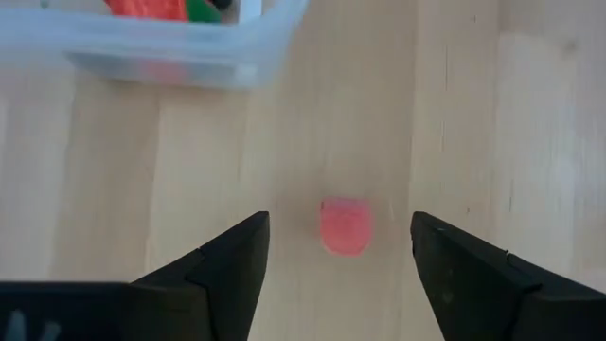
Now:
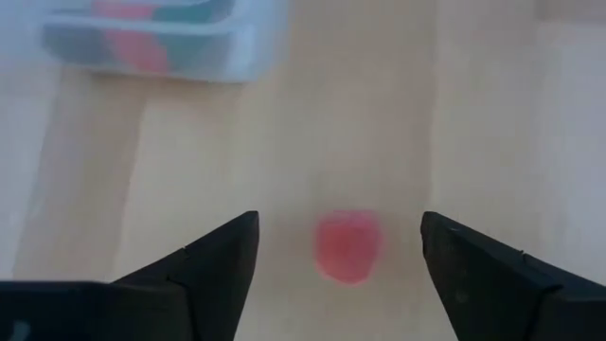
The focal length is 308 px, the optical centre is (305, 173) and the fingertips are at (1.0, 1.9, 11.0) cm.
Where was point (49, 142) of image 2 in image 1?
[73, 144]
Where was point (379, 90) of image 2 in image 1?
[367, 92]
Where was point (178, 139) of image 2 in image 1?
[194, 140]
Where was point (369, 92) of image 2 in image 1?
[359, 94]
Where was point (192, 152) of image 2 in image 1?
[207, 151]
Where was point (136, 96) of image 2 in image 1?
[151, 101]
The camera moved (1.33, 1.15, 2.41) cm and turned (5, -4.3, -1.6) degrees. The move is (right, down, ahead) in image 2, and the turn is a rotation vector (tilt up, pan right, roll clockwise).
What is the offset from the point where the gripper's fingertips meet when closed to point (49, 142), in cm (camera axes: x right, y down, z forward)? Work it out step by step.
Match in image 1: (73, 144)
Lens distortion: small
With the camera's turn undone = (73, 144) rotated by (-5, 4.3, 1.6) degrees = (109, 166)
Shift in x = 109 − 49 = 60 px
Pixels from centre = 109 − 305 = -196 px
Depth = (focal length × move right − pixels from centre × move ahead) ÷ shift = (308 × 1.33 − (-196) × 2.41) ÷ 60 = (409.64 − (-472.36)) ÷ 60 = 882 ÷ 60 = 14.7 cm
Right of the camera ≈ -12.4 cm
Down from the camera ≈ -1.5 cm
From the fingertips = (right, down, depth) − fingertips = (-12.4, -1.5, 14.7) − (1.0, 1.9, 11.0) = (-13.4, -3.4, 3.7) cm
Between the fingers? no
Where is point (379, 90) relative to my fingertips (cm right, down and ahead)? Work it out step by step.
Match in image 1: (367, 92)
Lens distortion: small
With the camera's turn undone = (367, 92) rotated by (-5, 4.3, 1.6) degrees = (392, 121)
Shift in y = 121 − 90 = 31 px
Pixels from centre = 121 − 173 = -52 px
Depth = (focal length × move down − pixels from centre × move ahead) ÷ shift = (308 × 1.15 − (-52) × 2.41) ÷ 31 = (354.2 − (-125.32)) ÷ 31 = 479.52 ÷ 31 = 15.5 cm
Right of the camera = (x − centre x) × depth ÷ focal length = (379 − 305) × 15.5 ÷ 308 = 3.7 cm
Down from the camera = (y − centre y) × depth ÷ focal length = (90 − 173) × 15.5 ÷ 308 = -4.2 cm
From the fingertips = (right, down, depth) − fingertips = (3.7, -4.2, 15.5) − (1.0, 1.9, 11.0) = (2.7, -6.1, 4.5) cm
Between the fingers? no
